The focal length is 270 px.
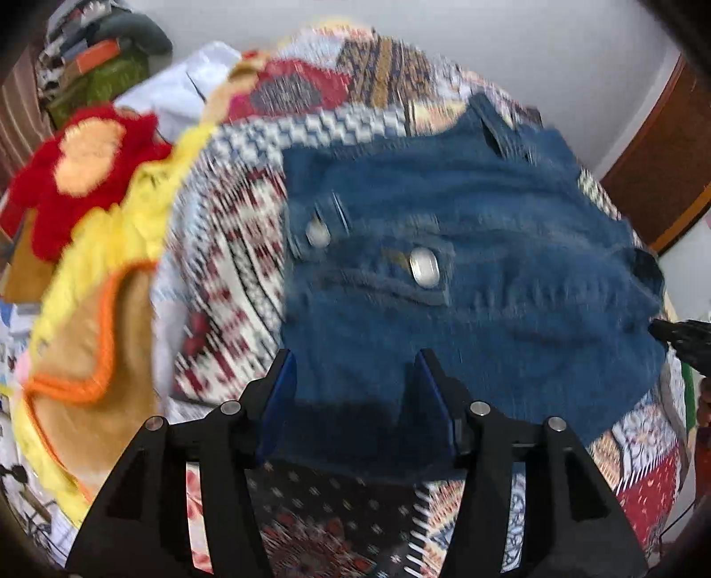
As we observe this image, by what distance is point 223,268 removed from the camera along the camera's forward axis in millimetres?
194

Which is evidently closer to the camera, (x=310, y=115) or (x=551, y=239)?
(x=551, y=239)

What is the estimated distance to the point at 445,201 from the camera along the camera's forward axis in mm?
204

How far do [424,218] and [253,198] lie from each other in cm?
15.2

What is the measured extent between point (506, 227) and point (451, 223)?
0.154 ft

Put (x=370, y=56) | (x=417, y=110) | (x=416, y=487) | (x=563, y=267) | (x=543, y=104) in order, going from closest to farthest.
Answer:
(x=416, y=487)
(x=563, y=267)
(x=417, y=110)
(x=370, y=56)
(x=543, y=104)

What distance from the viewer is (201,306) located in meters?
0.178

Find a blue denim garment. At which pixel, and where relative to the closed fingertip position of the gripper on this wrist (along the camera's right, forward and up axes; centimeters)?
(467,276), offset (7.7, 4.8, 4.2)

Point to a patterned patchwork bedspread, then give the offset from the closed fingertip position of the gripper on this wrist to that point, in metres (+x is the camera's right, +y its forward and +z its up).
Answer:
(231, 267), offset (-0.098, 0.069, 0.050)

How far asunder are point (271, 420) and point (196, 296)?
14.0 cm

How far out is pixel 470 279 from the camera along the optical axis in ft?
0.582

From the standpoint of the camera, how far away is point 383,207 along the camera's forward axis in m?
0.204

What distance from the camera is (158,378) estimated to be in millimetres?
145

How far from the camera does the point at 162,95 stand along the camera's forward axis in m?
0.383

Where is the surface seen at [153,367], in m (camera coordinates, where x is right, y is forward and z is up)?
(-0.139, 0.143, -0.055)

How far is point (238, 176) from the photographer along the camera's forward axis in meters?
0.225

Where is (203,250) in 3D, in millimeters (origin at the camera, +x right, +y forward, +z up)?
(-121, 192, 29)

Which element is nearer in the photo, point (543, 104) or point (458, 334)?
point (458, 334)

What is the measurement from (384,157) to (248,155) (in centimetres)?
13.4
